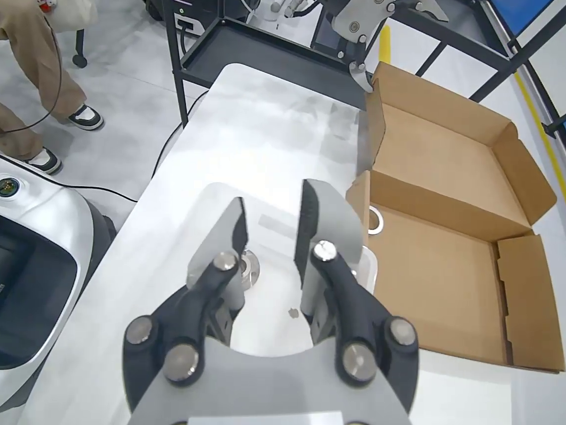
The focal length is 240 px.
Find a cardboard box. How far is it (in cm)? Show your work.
Pixel: (459, 192)
Endpoints: (445, 89), (459, 356)
Apparent size = sqrt((459 - 445)^2 + (356 - 89)^2) = 267 px
True size: about 43.9 cm
Depth = focal length * true size / apparent size = 240 * 43.9 / 267 = 39.5 cm
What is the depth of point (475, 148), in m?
0.437
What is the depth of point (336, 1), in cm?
27.5
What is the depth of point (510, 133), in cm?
42.0
